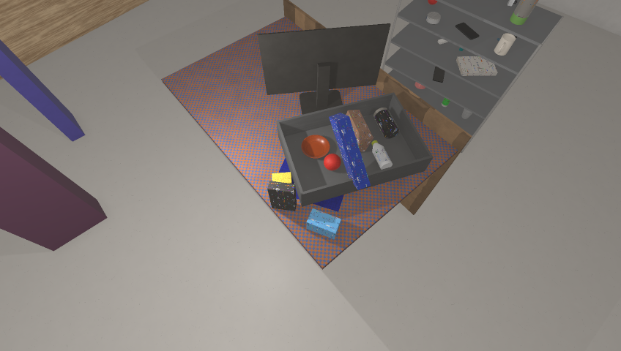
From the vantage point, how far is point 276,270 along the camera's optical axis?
2.06 metres

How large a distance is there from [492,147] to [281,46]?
1.98 meters

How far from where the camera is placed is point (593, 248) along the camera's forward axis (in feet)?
7.01

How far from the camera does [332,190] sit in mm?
1365

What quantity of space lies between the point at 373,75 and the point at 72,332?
7.272 ft

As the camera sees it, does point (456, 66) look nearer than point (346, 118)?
No

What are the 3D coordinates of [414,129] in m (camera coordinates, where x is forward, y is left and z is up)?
(1.474, -0.478, 0.209)

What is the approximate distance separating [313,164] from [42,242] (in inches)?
71.07

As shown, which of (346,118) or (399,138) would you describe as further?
(399,138)

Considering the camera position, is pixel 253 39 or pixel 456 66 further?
pixel 456 66

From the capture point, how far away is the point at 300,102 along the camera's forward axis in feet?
5.58

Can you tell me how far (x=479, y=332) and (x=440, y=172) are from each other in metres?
0.99

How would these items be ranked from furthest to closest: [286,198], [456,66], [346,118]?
[456,66]
[286,198]
[346,118]

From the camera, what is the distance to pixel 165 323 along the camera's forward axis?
6.236 ft

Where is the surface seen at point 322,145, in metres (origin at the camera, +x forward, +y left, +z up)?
(1.564, -0.059, 0.148)

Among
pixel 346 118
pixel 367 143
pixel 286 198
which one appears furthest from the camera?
pixel 367 143

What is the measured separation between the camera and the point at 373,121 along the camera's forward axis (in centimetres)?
164.8

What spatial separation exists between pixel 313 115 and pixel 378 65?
384 millimetres

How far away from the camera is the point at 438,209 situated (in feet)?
7.46

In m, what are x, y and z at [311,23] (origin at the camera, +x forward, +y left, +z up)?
(1.897, -0.006, 0.899)

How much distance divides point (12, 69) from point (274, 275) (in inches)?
80.53

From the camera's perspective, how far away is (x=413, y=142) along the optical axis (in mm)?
1514

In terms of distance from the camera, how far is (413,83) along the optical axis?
2.59 metres
